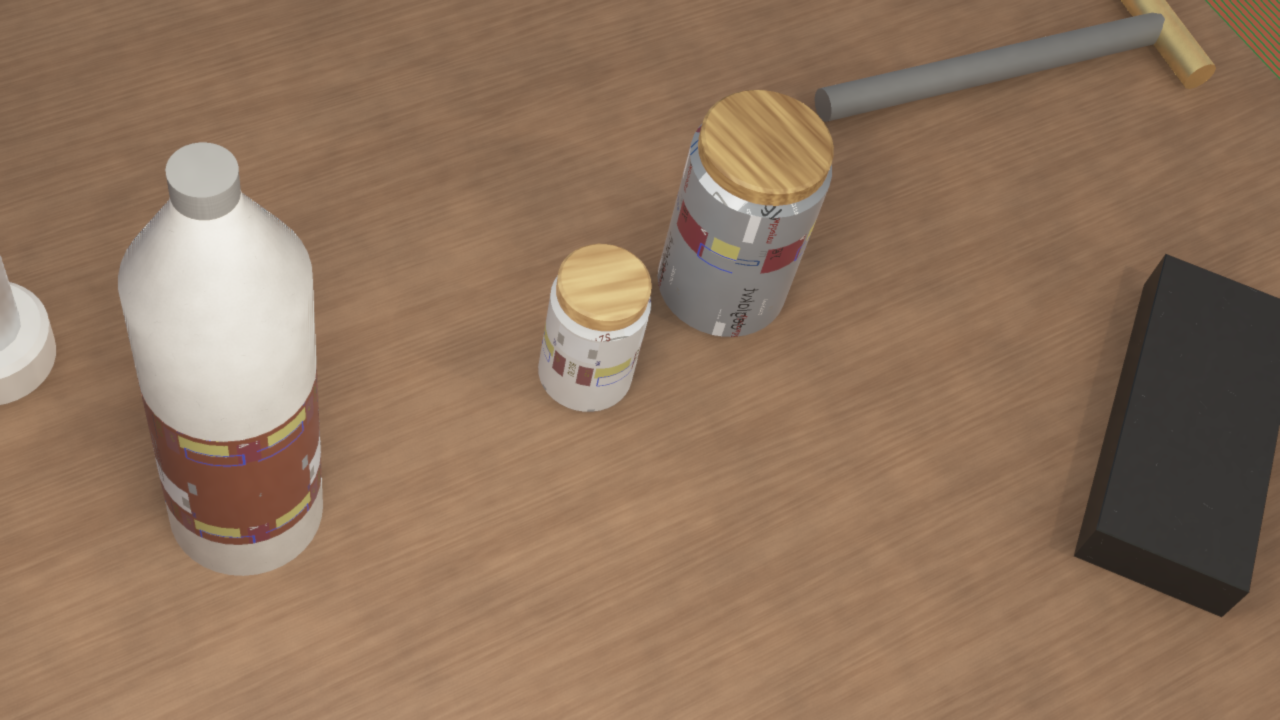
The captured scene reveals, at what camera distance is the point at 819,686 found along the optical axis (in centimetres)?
92.9

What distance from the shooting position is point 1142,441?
3.310 ft

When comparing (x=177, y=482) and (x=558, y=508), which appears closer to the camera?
(x=177, y=482)

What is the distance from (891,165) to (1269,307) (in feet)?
0.906

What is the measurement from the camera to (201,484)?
82.5 centimetres

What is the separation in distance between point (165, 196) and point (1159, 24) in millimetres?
757

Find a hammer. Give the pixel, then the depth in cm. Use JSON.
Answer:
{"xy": [1027, 60], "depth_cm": 120.4}

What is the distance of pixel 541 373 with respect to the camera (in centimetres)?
100.0

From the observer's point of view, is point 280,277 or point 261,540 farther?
point 261,540

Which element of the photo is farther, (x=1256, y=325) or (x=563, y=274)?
(x=1256, y=325)

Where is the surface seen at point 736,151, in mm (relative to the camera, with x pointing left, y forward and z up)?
(-57, 938, 122)

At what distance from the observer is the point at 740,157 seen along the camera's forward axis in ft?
3.071

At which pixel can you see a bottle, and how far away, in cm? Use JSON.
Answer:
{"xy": [226, 367], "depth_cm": 73.1}

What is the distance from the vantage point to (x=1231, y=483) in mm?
1001

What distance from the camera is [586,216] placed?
1091 millimetres

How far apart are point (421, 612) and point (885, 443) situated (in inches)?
12.46

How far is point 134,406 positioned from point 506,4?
42.2cm

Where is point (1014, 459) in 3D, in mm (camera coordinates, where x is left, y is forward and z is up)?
(-242, 1034, -64)

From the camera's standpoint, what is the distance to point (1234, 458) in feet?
3.320
